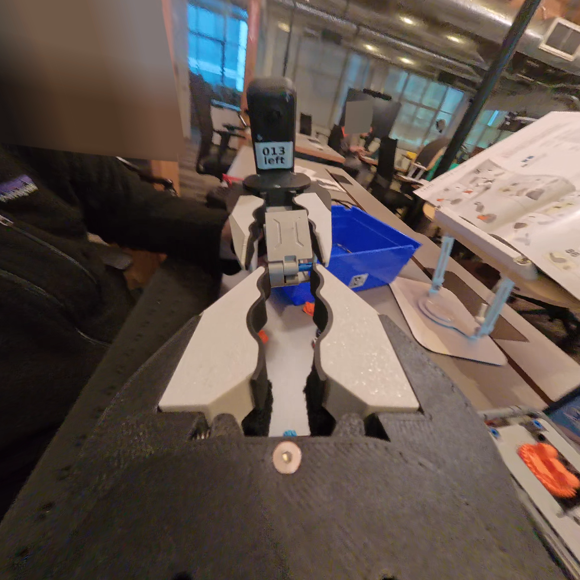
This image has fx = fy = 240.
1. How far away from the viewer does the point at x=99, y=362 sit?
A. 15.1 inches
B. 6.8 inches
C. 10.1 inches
C.
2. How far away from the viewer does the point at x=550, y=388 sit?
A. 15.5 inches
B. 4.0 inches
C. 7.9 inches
A.
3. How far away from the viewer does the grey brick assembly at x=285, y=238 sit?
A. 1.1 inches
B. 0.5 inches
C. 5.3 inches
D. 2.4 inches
C.
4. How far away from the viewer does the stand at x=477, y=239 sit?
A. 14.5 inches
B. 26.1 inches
A.
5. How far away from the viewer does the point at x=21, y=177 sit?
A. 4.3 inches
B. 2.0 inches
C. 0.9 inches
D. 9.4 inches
D.
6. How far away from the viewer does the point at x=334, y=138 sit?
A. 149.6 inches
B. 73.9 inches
A.
